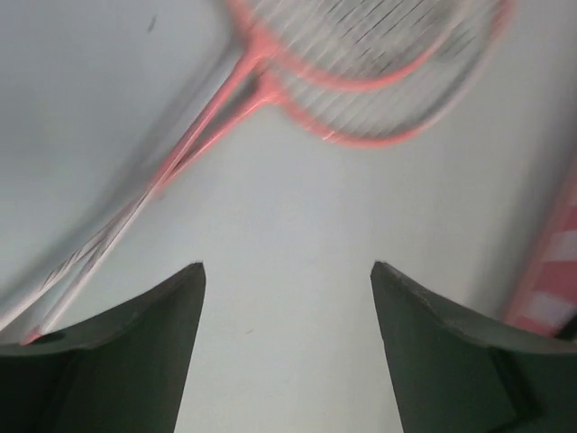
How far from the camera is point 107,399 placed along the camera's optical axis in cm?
7.0

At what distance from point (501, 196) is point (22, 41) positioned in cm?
35.5

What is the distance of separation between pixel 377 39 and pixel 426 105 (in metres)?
0.06

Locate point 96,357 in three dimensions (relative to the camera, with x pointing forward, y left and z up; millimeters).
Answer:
(66, 37, -26)

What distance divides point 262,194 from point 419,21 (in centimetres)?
16.3

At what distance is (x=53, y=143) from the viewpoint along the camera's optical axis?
0.19 m

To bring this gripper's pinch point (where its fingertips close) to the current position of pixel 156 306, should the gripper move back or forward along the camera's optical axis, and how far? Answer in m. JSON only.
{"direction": "back", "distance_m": 0.054}

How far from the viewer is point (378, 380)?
30.6 centimetres

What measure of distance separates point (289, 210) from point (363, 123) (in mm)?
80

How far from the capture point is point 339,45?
227 millimetres

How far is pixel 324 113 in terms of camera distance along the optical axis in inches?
9.27

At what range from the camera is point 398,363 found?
4.37 inches

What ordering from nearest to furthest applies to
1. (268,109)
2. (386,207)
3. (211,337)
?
1. (268,109)
2. (211,337)
3. (386,207)

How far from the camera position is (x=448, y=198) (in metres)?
0.29

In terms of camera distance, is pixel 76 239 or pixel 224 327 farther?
pixel 224 327

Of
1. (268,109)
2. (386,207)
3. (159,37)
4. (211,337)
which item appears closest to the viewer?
(159,37)

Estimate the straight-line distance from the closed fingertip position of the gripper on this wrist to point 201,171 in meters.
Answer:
0.10

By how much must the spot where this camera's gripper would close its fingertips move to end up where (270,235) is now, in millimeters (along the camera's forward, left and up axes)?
(93, 13, 6)

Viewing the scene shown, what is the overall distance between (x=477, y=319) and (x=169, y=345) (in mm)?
84

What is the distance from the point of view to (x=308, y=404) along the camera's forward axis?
28.6 cm

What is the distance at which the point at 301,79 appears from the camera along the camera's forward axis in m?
0.22

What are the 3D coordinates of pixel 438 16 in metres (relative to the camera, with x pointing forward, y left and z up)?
(0.247, -0.104, 0.144)

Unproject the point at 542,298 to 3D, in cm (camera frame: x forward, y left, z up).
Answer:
(36.0, -25.9, -8.1)

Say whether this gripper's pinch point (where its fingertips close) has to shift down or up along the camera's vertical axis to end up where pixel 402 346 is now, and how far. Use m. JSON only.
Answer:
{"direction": "down", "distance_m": 0.021}

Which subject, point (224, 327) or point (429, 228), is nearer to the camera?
point (224, 327)

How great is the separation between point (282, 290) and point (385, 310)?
13.7cm

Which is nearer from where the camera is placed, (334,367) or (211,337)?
(211,337)
